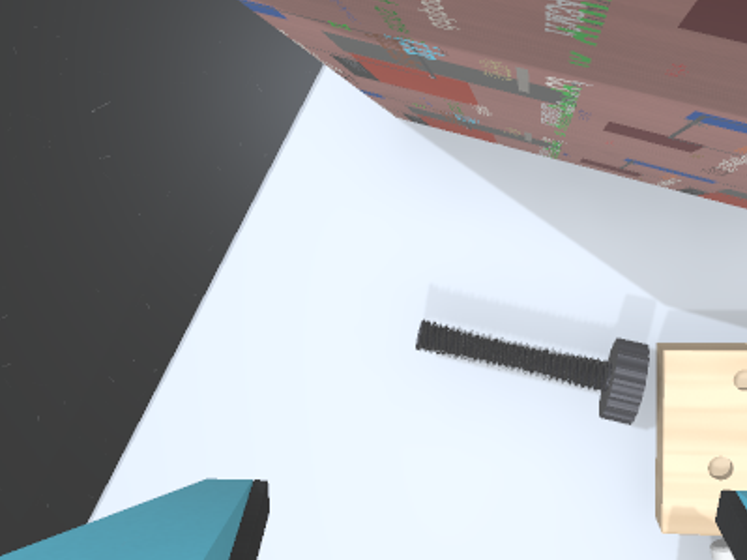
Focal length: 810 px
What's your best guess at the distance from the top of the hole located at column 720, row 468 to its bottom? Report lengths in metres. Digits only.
0.004
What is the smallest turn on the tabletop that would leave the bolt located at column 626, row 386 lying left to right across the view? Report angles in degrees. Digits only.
11
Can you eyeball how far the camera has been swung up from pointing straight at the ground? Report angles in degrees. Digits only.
12
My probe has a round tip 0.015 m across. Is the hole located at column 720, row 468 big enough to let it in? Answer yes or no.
No
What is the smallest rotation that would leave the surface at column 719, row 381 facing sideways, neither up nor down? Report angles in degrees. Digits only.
90
